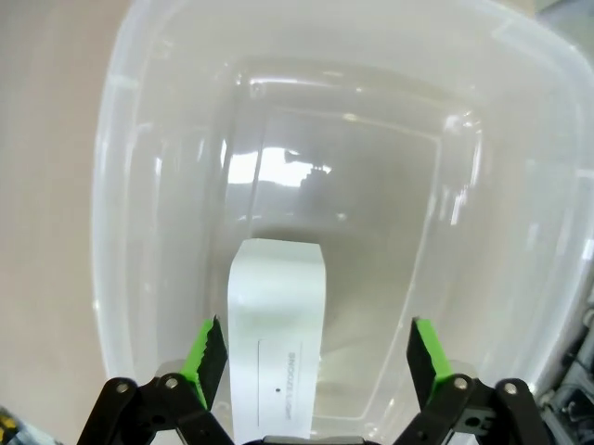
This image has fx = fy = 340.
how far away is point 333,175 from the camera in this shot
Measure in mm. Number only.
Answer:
213
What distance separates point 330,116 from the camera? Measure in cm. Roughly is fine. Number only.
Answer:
20
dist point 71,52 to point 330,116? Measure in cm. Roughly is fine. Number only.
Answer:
21
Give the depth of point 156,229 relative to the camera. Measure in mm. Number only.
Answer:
230
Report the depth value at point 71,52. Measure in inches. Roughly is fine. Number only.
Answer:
8
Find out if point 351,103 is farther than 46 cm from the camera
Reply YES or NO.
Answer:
NO
